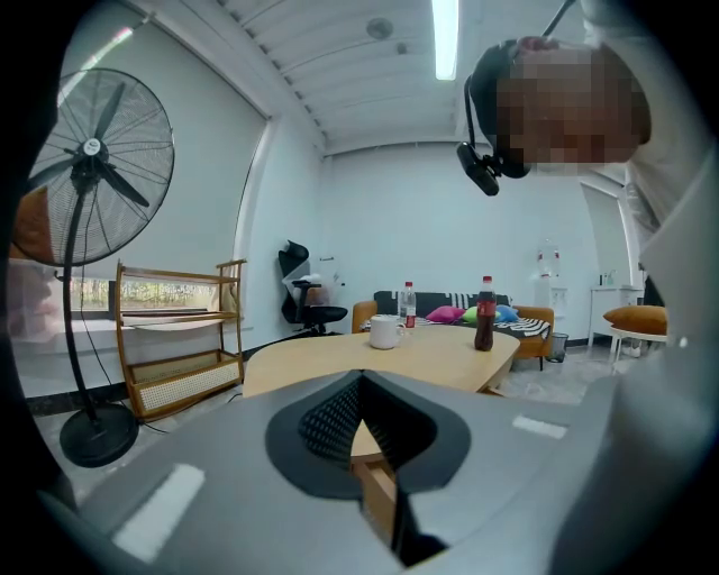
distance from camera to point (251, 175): 1.24 metres
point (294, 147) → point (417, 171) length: 1.53 metres
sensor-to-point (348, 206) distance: 2.08 metres
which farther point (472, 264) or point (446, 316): point (472, 264)
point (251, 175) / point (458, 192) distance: 2.23 metres
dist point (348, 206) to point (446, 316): 1.74 metres
